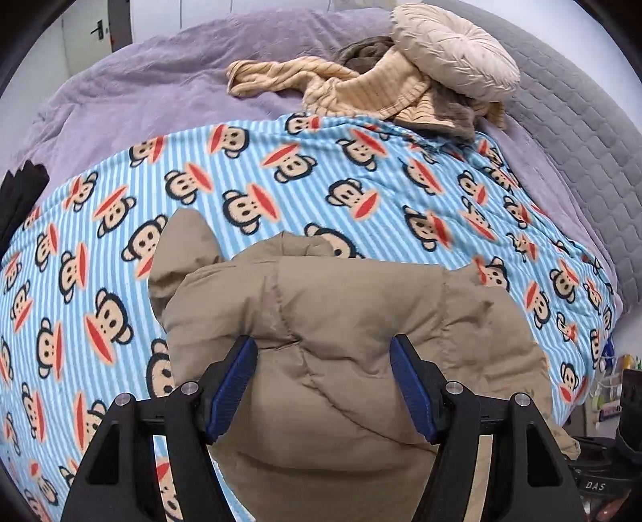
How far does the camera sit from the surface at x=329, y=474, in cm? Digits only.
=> 9.9
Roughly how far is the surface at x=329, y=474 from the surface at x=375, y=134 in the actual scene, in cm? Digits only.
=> 46.6
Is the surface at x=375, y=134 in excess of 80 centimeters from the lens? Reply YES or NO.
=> NO.
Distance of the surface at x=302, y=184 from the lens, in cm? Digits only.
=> 33.6
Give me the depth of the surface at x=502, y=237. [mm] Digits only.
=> 328
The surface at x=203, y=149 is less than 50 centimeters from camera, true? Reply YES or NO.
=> YES.
